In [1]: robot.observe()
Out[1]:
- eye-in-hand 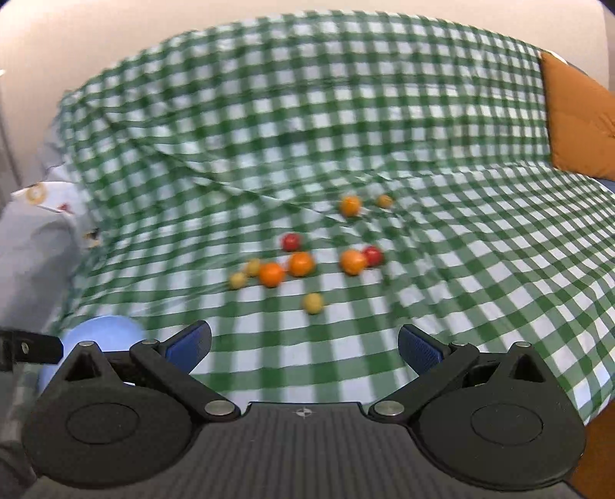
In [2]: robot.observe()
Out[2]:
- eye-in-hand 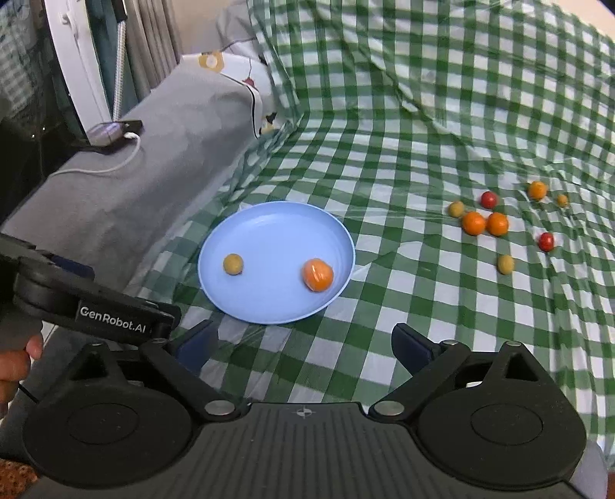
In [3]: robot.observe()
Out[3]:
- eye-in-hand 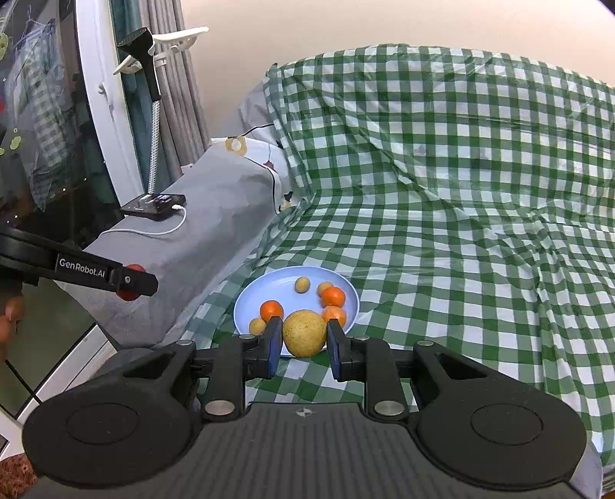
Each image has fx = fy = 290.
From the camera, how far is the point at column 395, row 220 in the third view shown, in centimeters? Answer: 65.0
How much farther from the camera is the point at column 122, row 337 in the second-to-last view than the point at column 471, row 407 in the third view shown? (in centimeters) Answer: 7.2
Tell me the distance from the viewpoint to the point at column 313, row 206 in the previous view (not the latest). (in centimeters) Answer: 40.7
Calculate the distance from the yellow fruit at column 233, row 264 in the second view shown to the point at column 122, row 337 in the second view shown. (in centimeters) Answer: 23.1
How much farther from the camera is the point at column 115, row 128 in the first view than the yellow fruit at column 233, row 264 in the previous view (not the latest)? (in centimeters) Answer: 16.6
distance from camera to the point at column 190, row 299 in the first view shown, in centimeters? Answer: 40.8
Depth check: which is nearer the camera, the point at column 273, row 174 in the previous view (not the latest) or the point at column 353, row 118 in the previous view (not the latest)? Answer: point at column 273, row 174 in the previous view (not the latest)
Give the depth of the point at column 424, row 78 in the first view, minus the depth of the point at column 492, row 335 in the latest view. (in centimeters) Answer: 20.9
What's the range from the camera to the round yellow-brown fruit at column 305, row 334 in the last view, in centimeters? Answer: 12.9
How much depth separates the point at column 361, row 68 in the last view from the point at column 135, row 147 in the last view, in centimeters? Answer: 28.0
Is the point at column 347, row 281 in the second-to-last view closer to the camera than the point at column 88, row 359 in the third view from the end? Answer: no
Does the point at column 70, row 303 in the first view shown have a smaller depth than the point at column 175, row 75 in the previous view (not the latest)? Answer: yes
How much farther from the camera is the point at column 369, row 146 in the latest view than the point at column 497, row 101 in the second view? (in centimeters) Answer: 22.9
